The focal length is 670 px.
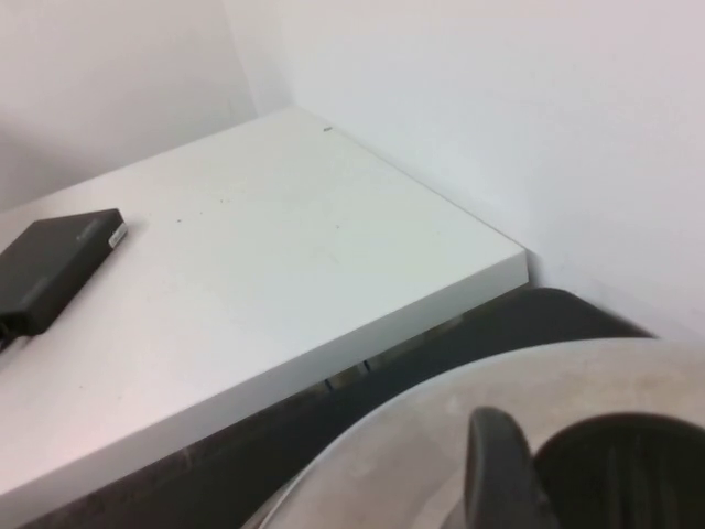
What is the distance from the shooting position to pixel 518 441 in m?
0.10

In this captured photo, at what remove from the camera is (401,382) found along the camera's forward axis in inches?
16.89

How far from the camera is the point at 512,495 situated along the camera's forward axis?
0.09 metres

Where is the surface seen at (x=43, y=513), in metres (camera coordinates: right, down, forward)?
(-0.196, 0.149, 0.430)

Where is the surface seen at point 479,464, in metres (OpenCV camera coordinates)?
(0.018, 0.026, 0.095)

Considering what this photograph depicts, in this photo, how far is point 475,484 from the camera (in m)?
0.09

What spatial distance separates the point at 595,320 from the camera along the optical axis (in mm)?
439

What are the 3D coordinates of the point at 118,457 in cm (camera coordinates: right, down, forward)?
(-15.0, 11.6, 43.7)

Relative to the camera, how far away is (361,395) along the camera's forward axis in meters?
0.43

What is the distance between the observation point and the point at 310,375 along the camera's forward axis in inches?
18.27

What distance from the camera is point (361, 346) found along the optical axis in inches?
18.63

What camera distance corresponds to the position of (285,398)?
1.515ft
